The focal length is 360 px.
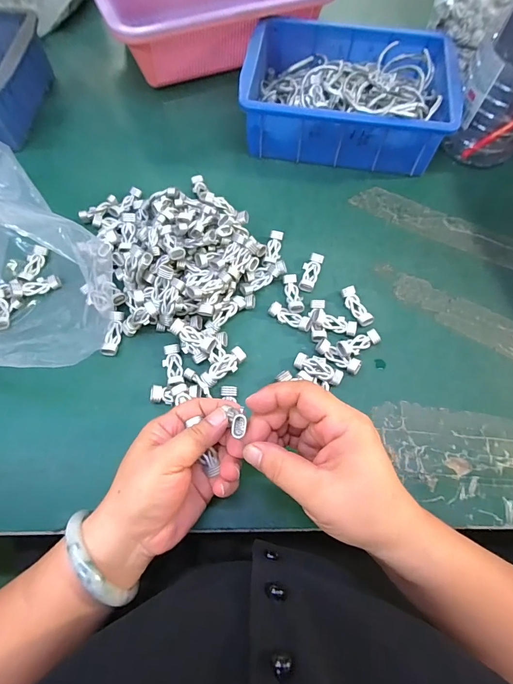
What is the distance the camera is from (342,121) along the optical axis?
0.403m

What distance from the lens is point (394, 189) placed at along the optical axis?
44.0 cm

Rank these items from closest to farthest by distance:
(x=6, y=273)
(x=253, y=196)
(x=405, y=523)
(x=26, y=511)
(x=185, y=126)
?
1. (x=405, y=523)
2. (x=26, y=511)
3. (x=6, y=273)
4. (x=253, y=196)
5. (x=185, y=126)

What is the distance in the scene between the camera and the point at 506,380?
13.75 inches

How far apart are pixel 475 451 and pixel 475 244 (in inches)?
9.21

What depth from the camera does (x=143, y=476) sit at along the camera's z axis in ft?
0.764

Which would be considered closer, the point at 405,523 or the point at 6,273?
the point at 405,523

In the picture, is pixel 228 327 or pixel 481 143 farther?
pixel 481 143

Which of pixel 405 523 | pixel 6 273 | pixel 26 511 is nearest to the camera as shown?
pixel 405 523

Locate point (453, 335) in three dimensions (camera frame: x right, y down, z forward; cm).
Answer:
(19.9, -0.6, 36.8)

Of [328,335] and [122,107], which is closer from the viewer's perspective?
[328,335]

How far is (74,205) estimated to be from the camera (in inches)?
16.17

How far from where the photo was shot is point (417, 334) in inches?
14.48

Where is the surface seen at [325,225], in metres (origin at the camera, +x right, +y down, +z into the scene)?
(0.079, -0.134, 0.418)

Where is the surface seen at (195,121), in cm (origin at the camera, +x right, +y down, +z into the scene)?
(-8.3, -29.8, 49.1)

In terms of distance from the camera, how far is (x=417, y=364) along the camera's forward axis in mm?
355

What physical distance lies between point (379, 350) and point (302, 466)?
0.181 meters

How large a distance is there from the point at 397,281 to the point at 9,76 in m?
0.496

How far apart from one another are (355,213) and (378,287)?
0.101m

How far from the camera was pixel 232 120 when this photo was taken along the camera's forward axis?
0.486m

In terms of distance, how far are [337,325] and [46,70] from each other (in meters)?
0.524

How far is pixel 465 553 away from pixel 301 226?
0.335m

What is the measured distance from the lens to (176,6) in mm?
573
